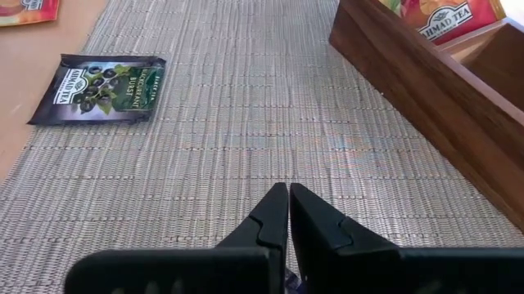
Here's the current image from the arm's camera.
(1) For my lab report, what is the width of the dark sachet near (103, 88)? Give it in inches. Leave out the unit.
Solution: 3.1
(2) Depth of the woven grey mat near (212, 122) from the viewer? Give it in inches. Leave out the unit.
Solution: 7.0
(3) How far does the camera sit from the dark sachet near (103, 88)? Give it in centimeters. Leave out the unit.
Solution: 18.8
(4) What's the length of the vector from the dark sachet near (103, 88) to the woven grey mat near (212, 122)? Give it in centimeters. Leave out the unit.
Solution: 8.5
